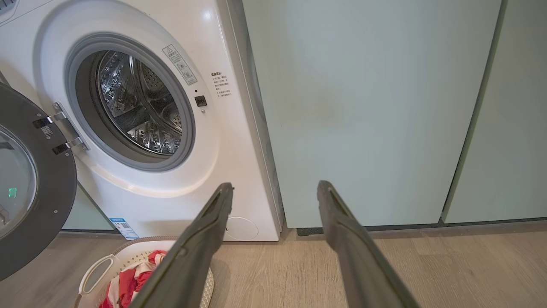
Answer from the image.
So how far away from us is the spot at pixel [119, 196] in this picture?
64.9 centimetres
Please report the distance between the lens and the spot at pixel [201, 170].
56.3 centimetres
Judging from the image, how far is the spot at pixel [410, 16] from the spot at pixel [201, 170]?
54.8 centimetres
